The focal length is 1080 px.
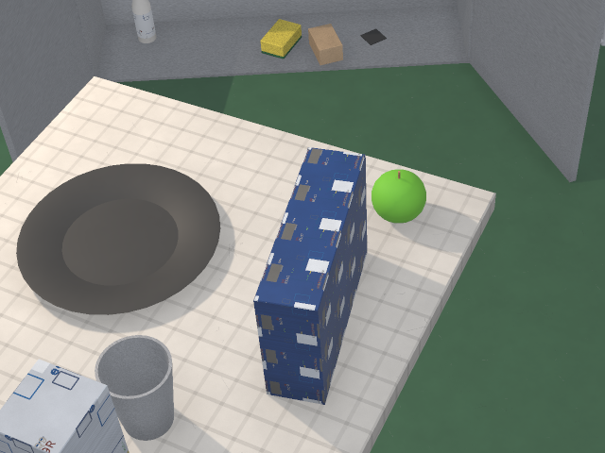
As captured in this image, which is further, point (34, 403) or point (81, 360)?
point (81, 360)

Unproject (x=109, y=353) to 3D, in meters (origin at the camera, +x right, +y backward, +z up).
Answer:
(-0.185, -1.033, -0.122)

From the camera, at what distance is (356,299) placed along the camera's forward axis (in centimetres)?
116.9

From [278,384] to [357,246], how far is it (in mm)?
172

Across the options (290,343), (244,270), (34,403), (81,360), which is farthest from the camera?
(244,270)

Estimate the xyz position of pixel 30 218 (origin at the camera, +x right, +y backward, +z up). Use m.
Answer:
(-0.318, -1.260, 0.009)

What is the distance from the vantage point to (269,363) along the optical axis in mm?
1049

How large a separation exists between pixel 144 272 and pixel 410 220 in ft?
1.00

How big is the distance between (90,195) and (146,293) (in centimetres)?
17.7

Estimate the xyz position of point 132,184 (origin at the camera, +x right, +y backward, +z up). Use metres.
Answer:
(-0.203, -1.295, 0.050)

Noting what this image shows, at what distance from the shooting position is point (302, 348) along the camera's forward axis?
3.337ft

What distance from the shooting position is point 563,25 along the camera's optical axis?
80.41 inches

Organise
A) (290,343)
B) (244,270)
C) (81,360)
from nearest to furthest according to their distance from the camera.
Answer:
(290,343)
(81,360)
(244,270)

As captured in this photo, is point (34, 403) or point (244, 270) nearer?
point (34, 403)

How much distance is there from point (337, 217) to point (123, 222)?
32.6 centimetres

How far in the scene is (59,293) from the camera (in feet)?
3.88

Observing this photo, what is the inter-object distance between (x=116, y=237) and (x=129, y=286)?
0.08 m

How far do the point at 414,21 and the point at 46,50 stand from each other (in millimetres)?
896

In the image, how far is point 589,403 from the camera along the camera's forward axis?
1.86 m

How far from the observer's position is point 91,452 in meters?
0.90

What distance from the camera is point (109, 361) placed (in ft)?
3.40

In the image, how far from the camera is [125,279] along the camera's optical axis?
120.1cm
